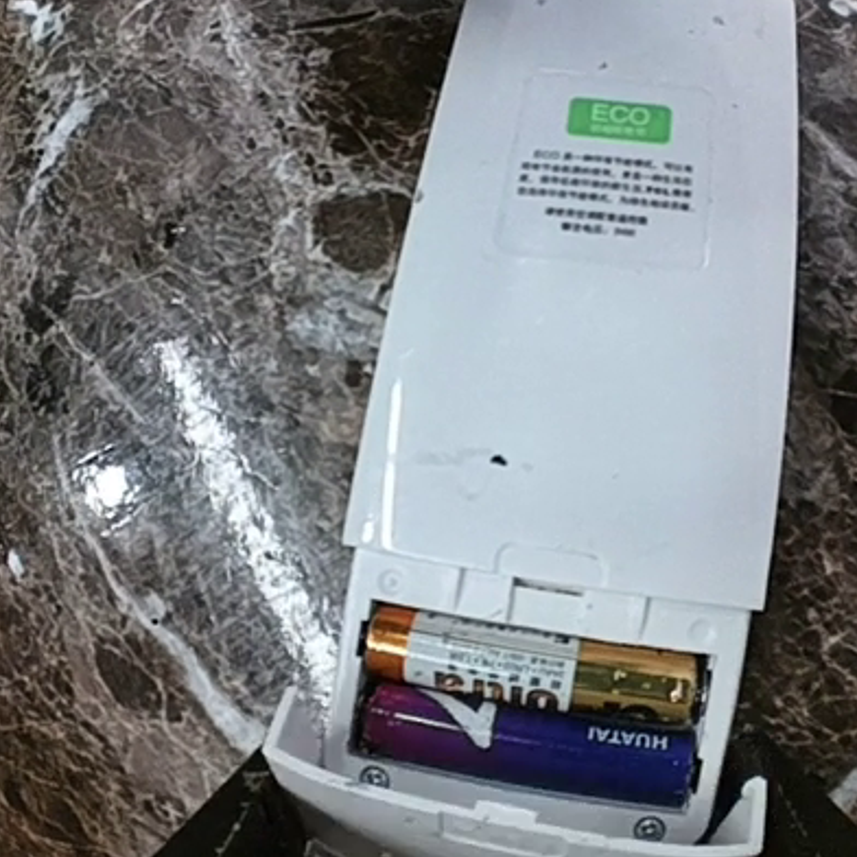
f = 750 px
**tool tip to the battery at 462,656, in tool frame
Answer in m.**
left 0.007 m; up 0.019 m; forward 0.004 m

